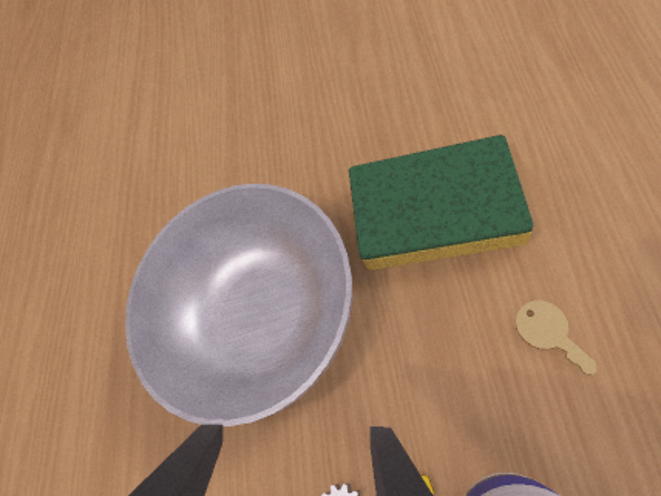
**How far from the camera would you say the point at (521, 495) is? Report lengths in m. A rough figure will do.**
0.18 meters

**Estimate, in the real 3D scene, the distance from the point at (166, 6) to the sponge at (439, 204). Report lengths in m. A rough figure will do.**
0.37 meters

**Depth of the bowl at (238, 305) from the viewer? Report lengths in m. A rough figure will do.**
0.32 meters

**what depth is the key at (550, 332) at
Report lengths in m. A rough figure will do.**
0.27 meters

